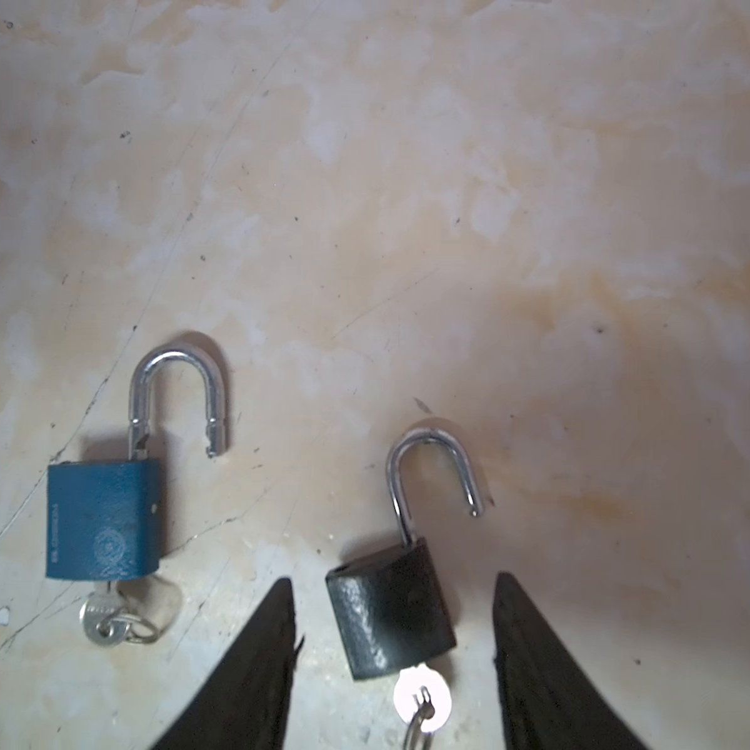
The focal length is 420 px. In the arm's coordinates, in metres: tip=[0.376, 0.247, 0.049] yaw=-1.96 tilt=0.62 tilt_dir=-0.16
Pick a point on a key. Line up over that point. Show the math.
Key: pixel (420, 697)
Spot straight below the gripper: (399, 568)
Offset right in the picture ≈ 0.005 m
Offset up in the picture ≈ -0.038 m
Picture right, in the arm's axes = (cos(yaw), sin(yaw)) = (cos(-1.96), sin(-1.96)) = (-0.379, -0.925)
Picture up, in the arm's axes = (-sin(yaw), cos(yaw)) = (0.925, -0.379)
Move = offset right × picture right + offset up × picture up = 0.005 × (-0.379, -0.925) + (-0.038) × (0.925, -0.379) = (-0.037, 0.010) m
Goal = tip + move = (0.376, 0.247) + (-0.037, 0.010) = (0.339, 0.257) m
Distance to move = √((-0.037)² + 0.010²) = 0.038 m
Lined up before moving (within 0.02 m)? 0.038 ≥ 0.02, so no
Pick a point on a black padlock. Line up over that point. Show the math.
Black padlock: pixel (388, 613)
Spot straight below the gripper: (399, 568)
Offset right in the picture ≈ -0.003 m
Offset up in the picture ≈ -0.012 m
Picture right, in the arm's axes = (cos(yaw), sin(yaw)) = (cos(-1.96), sin(-1.96)) = (-0.379, -0.925)
Picture up, in the arm's axes = (-sin(yaw), cos(yaw)) = (0.925, -0.379)
Move = offset right × picture right + offset up × picture up = -0.003 × (-0.379, -0.925) + (-0.012) × (0.925, -0.379) = (-0.010, 0.007) m
Goal = tip + move = (0.376, 0.247) + (-0.010, 0.007) = (0.366, 0.254) m
Distance to move = √((-0.010)² + 0.007²) = 0.012 m
Lined up before moving (within 0.02 m)? 0.012 < 0.02, so yes
